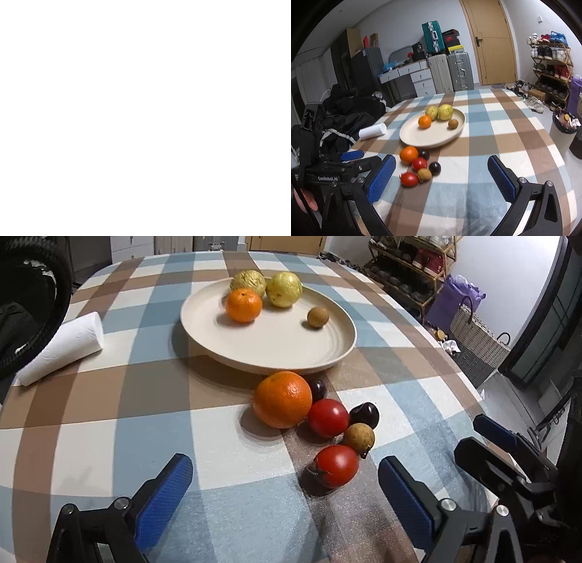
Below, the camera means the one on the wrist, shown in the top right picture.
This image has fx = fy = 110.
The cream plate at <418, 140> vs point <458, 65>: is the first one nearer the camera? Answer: Yes.
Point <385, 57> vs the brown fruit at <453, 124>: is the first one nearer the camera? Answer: No.
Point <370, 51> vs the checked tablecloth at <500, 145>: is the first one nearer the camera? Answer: No.
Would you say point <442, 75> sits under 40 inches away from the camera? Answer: No.
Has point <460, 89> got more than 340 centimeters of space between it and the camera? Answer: No.
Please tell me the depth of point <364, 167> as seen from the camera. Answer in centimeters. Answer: About 11.5 centimeters.
